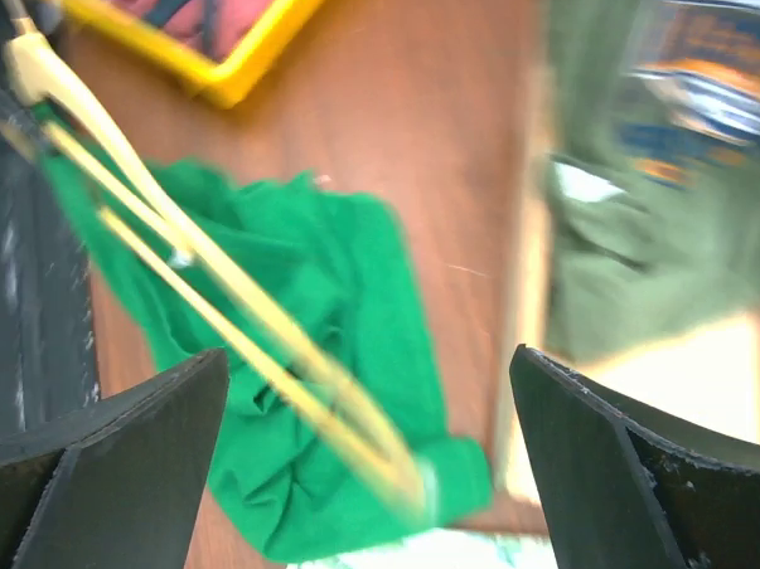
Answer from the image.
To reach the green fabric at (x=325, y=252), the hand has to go left.
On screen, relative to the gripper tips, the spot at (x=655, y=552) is lower.
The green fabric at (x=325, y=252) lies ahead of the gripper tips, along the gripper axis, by 22 cm.
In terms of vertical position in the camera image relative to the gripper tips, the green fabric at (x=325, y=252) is further up.
